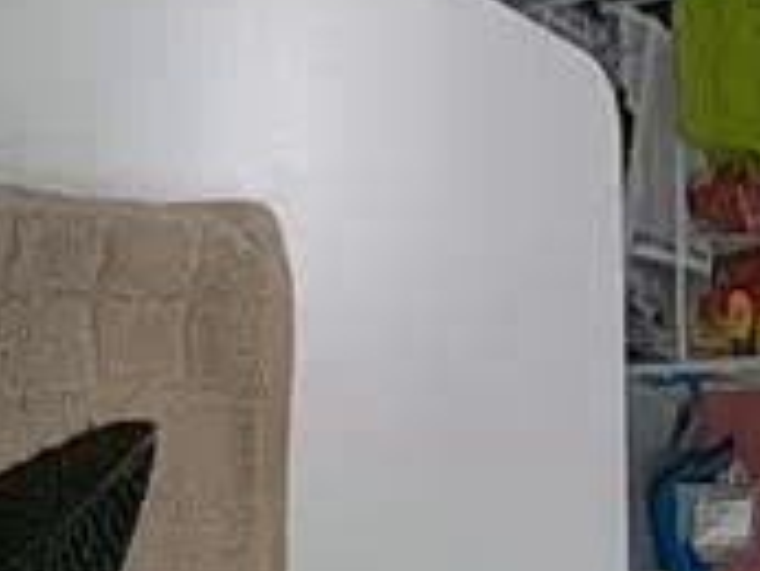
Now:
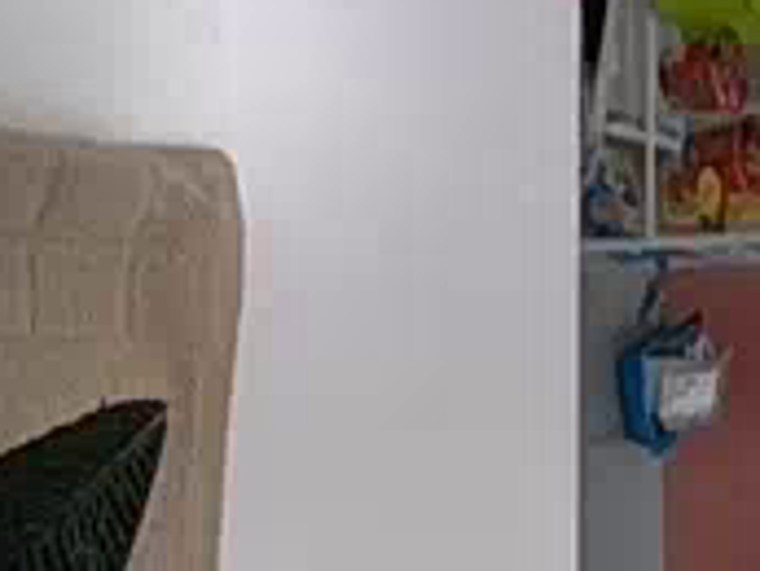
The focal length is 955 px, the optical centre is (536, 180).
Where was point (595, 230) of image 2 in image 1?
[625, 354]
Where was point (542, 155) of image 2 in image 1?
[589, 288]
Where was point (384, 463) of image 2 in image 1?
out of view
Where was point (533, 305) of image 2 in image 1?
[582, 437]
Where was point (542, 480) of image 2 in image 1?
out of view
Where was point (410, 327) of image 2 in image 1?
[466, 461]
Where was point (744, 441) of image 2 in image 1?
out of view
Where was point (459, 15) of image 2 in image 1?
[510, 155]
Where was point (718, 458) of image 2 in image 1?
out of view
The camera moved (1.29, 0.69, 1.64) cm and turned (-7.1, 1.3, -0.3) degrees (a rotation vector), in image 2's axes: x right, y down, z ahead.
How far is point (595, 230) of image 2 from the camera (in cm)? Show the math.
In image 1: (625, 354)
Lens distortion: small
With the camera's turn undone = (625, 354) rotated by (7.1, -1.3, 0.3) degrees = (601, 234)
Disparity in x = 601 - 595 = 6 px, too small to triangulate
Estimated depth ≈ 161.8 cm
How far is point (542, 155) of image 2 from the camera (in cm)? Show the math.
In image 1: (589, 288)
Lens distortion: small
With the camera's turn undone = (589, 288) rotated by (7.1, -1.3, 0.3) degrees = (567, 169)
Disparity in x = 567 - 542 = 25 px
Pixels from centre = 567 - 536 = 31 px
Depth = (focal length × move right - pixels from centre × move ahead) / disparity = (955 × 1.29 - 31 × 1.64) / 25 = (1231.95 - 50.84) / 25 = 1181.11 / 25 = 47.2 cm
